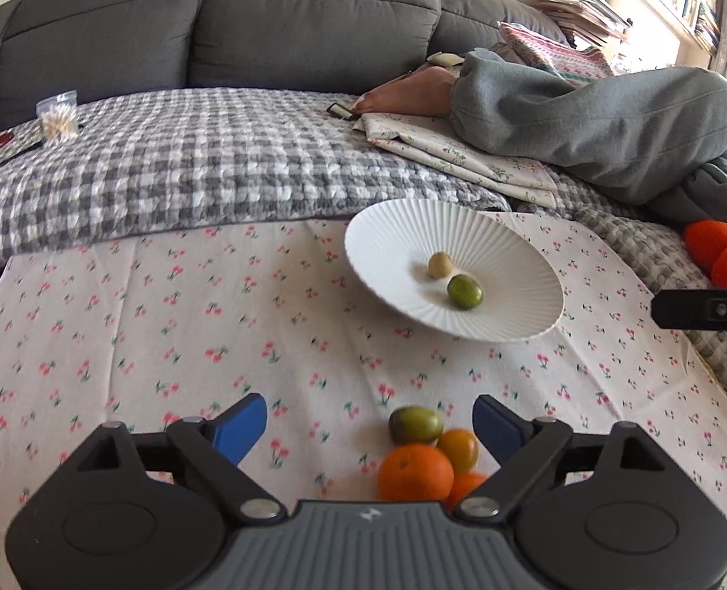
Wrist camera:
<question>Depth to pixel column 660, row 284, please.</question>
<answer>40.5 cm</answer>
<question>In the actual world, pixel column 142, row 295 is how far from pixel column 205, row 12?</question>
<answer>78.9 cm</answer>
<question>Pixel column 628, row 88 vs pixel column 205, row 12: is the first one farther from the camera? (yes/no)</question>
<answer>no</answer>
